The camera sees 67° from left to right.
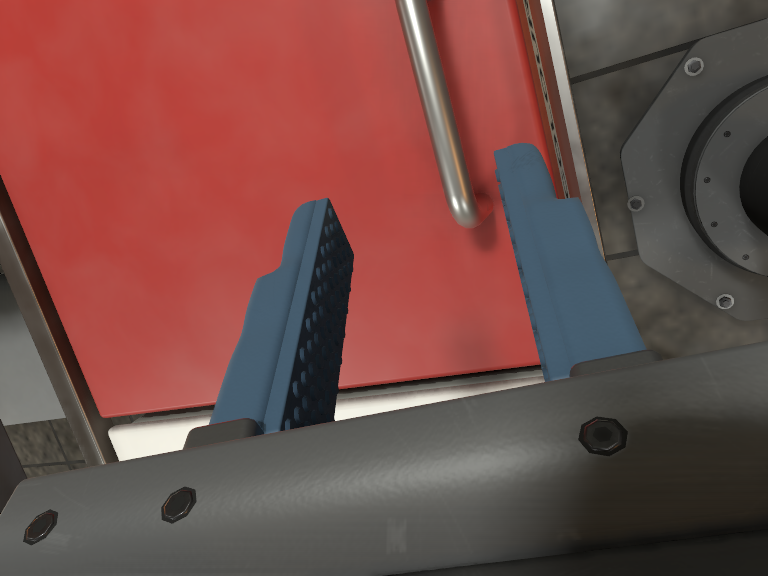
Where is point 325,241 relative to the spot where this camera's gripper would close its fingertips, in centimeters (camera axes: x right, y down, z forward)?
(-2.3, 1.0, -1.3)

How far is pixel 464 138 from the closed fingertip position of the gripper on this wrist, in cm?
13.1

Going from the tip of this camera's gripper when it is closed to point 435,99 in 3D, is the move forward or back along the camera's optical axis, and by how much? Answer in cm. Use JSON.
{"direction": "forward", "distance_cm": 7.7}

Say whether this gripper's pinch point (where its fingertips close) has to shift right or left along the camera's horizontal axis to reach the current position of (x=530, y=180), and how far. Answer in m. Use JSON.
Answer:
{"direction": "right", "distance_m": 0.022}

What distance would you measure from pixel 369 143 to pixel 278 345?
0.197 metres

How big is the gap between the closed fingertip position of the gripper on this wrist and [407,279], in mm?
151

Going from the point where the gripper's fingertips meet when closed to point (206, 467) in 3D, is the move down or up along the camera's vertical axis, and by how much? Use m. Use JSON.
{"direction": "down", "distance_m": 0.045}

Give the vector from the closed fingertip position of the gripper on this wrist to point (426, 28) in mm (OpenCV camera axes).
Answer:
(7, -79, 72)

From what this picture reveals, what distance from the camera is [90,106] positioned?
0.337m

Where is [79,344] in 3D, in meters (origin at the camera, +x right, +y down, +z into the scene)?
(-0.208, 0.039, 0.397)

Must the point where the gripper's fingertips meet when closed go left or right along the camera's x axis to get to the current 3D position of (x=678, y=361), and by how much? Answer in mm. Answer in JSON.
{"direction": "right", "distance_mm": 23}

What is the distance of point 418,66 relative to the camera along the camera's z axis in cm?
22.9

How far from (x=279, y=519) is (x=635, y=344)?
0.054m

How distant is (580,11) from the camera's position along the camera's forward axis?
93.7cm

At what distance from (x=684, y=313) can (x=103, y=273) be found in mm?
958

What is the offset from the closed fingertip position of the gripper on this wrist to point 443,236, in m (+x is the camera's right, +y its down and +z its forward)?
(0.020, -0.004, 0.136)

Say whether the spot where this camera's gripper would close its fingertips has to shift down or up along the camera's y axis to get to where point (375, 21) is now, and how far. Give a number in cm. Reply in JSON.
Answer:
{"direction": "up", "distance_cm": 10.2}

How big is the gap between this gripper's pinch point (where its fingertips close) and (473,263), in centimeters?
14.0

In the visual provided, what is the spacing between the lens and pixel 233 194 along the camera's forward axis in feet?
1.057

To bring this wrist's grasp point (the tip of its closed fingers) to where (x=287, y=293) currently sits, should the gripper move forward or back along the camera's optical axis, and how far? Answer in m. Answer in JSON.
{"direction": "back", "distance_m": 0.031}
